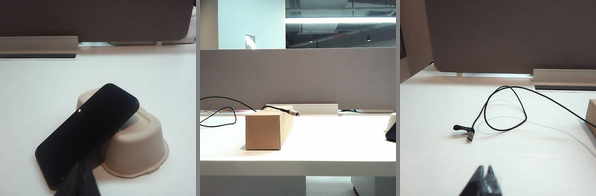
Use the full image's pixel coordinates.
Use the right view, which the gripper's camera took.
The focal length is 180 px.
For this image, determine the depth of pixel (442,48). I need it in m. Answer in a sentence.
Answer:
The image puts pixel (442,48) at a depth of 0.792 m.
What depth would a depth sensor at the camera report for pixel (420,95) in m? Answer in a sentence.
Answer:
The distance between the lens and pixel (420,95) is 0.638 m.
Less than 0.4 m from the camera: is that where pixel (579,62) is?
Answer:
No.
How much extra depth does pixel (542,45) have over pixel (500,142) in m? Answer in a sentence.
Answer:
The additional distance from the camera to pixel (542,45), beyond pixel (500,142), is 0.344 m.
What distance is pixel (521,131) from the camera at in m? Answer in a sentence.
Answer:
Measured from the camera, pixel (521,131) is 0.438 m away.
